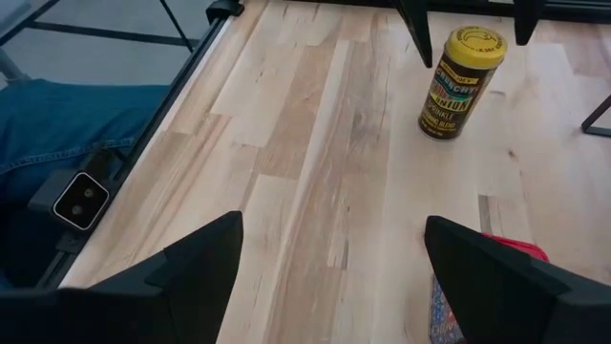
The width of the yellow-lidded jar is 1.8 inches.
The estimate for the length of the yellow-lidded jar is 4.5 inches.
